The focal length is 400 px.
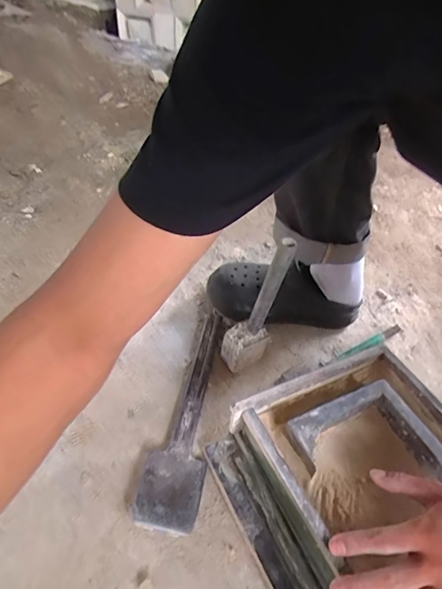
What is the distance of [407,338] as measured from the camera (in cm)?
71.8

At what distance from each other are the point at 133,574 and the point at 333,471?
0.819 feet

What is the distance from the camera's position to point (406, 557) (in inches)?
13.27

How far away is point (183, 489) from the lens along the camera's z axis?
0.49 meters

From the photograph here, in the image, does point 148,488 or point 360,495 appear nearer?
point 360,495

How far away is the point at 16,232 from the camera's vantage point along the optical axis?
2.825ft

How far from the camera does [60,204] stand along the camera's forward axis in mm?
967

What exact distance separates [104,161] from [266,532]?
3.341ft

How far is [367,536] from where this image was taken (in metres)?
0.35

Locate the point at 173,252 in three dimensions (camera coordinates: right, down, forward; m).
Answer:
(-0.027, -0.024, 0.230)

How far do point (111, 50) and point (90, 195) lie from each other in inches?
57.66

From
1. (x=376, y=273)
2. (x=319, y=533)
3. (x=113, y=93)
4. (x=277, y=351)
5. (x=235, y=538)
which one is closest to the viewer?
(x=319, y=533)

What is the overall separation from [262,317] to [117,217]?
0.36 m

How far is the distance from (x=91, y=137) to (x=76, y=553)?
114.7 centimetres

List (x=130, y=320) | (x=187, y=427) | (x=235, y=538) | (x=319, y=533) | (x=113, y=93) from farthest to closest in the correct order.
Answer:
(x=113, y=93) > (x=187, y=427) > (x=235, y=538) > (x=319, y=533) > (x=130, y=320)

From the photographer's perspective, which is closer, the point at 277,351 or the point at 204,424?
the point at 204,424

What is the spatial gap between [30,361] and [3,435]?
4.9 cm

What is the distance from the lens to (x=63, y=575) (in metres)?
0.45

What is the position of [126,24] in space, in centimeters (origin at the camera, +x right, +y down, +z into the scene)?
(-52.3, -149.3, 223.0)

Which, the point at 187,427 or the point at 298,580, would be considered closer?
the point at 298,580

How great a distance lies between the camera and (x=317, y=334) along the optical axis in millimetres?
712

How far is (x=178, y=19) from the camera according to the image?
2040 mm

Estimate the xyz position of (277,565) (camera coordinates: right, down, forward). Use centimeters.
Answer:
(6.3, 30.0, 44.7)
